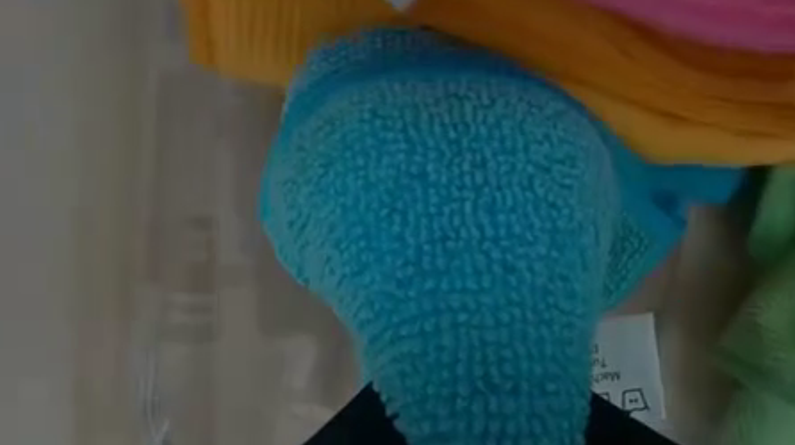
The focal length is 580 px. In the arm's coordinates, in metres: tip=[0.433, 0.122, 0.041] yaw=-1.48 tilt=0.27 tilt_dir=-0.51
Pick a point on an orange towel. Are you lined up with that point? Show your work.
Orange towel: pixel (685, 102)
Spot straight below the gripper: (435, 328)
Gap right in the image ≈ 0.033 m
Gap up in the image ≈ 0.050 m
Image right, in the arm's axes = (cos(yaw), sin(yaw)) = (cos(-1.48), sin(-1.48)) = (0.091, -0.996)
Image up, in the arm's axes = (-sin(yaw), cos(yaw)) = (0.996, 0.091)
Move = gap right × image right + gap up × image up = 0.033 × (0.091, -0.996) + 0.050 × (0.996, 0.091) = (0.053, -0.028) m
New position = tip + move = (0.433, 0.122) + (0.053, -0.028) = (0.486, 0.094) m
Distance to move = √(0.053² + (-0.028)²) = 0.060 m
Lined up (within 0.02 m)? 0.060 ≥ 0.02, so no
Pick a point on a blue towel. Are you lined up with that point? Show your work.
Blue towel: pixel (444, 218)
Spot straight below the gripper: (435, 328)
Gap right in the image ≈ -0.011 m
Gap up in the image ≈ 0.031 m
Image right, in the arm's axes = (cos(yaw), sin(yaw)) = (cos(-1.48), sin(-1.48)) = (0.091, -0.996)
Image up, in the arm's axes = (-sin(yaw), cos(yaw)) = (0.996, 0.091)
Move = gap right × image right + gap up × image up = -0.011 × (0.091, -0.996) + 0.031 × (0.996, 0.091) = (0.030, 0.014) m
New position = tip + move = (0.433, 0.122) + (0.030, 0.014) = (0.463, 0.136) m
Distance to move = √(0.030² + 0.014²) = 0.033 m
Lined up (within 0.02 m)? 0.033 ≥ 0.02, so no
